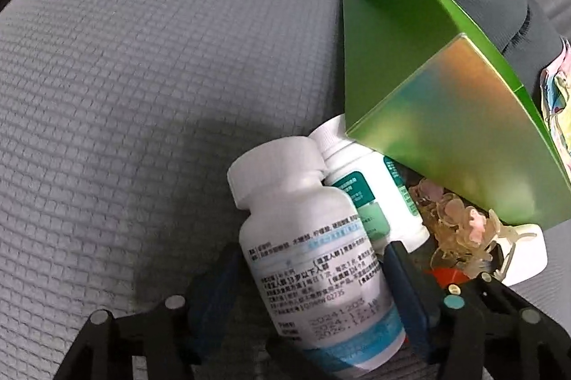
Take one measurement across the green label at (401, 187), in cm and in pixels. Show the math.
Actual size ≈ 3.7 cm
Edge pixels: (385, 156), (416, 215)
Apparent size = √((416 − 385)² + (215 − 156)²) = 67 px
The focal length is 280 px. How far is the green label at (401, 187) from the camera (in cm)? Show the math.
Depth = focal length × actual size / apparent size = 280 × 3.7 / 67 = 15.5 cm
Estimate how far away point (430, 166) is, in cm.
16.1
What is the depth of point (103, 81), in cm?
11.5
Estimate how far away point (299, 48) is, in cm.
19.6
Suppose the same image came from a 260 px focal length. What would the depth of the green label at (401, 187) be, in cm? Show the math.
Depth = focal length × actual size / apparent size = 260 × 3.7 / 67 = 14.4 cm
